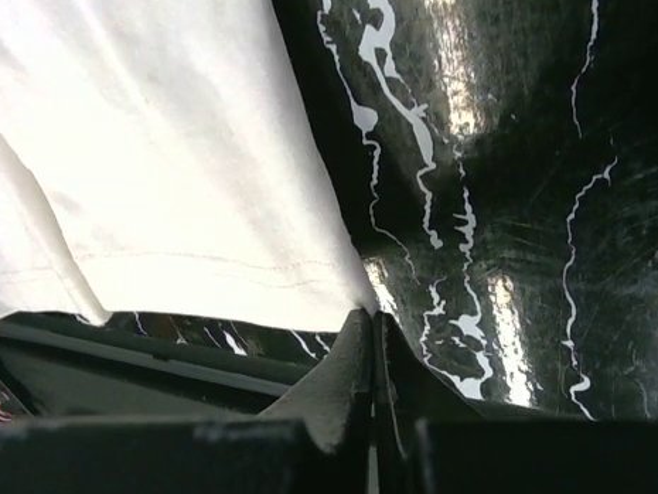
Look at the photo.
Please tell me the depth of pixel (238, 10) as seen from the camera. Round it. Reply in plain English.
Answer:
Close to 0.13 meters.
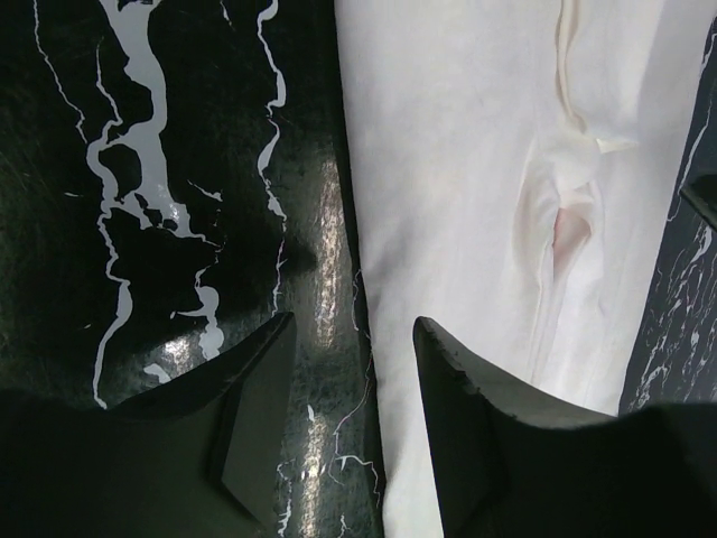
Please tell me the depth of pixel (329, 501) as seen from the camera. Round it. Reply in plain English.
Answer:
Close to 0.22 meters.
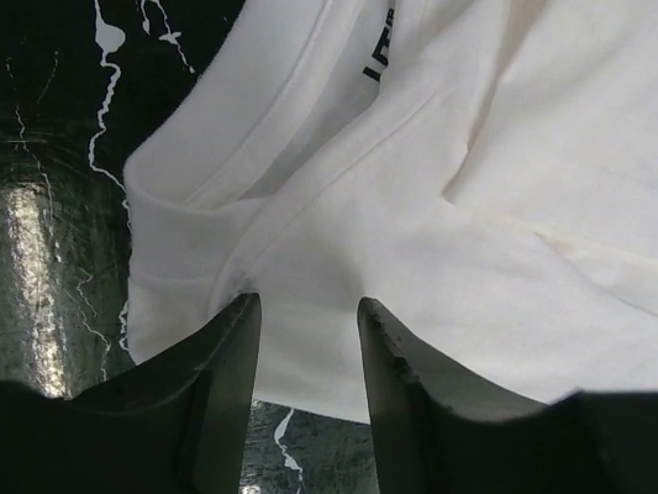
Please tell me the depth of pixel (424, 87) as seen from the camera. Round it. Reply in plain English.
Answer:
Close to 0.14 meters.
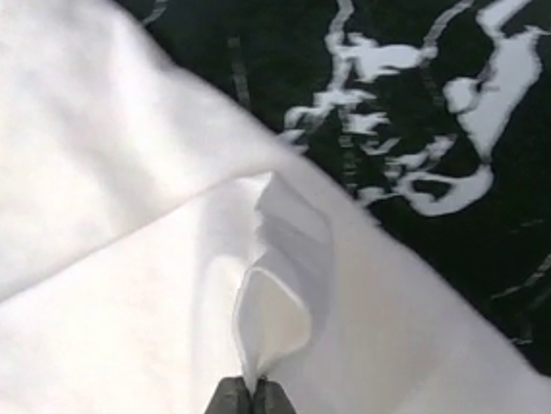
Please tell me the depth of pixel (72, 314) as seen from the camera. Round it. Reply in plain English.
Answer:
Close to 0.22 meters.
